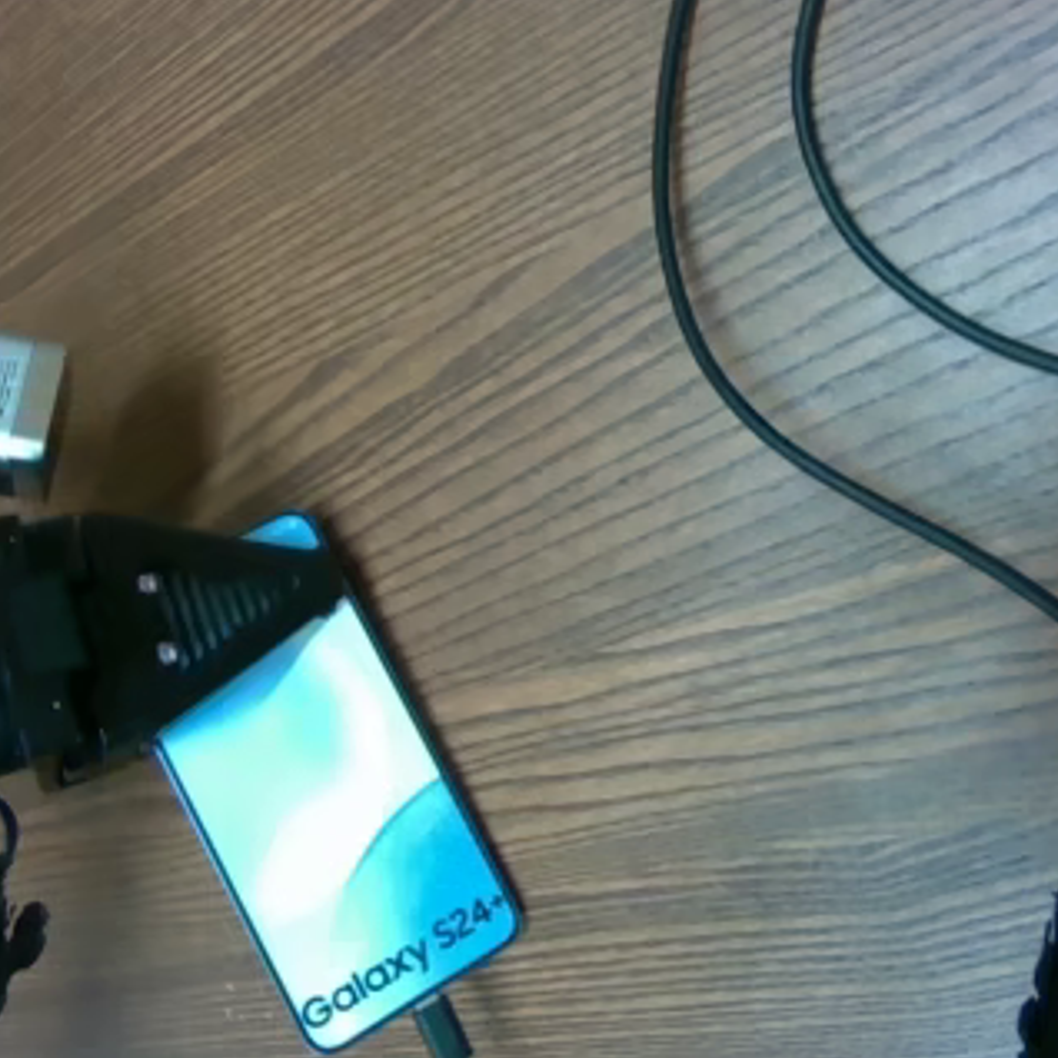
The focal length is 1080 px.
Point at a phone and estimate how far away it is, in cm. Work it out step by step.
Location: (324, 806)
Edge pixels: (228, 880), (443, 767)
Apparent span = √((443 - 228)² + (880 - 767)²) = 243 px
Actual span ≈ 8.0 cm
Depth = focal length × actual span / apparent span = 1080 × 8.0 / 243 = 35.6 cm
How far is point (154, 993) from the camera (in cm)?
43.3
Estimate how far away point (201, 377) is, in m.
0.394
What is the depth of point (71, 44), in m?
0.409
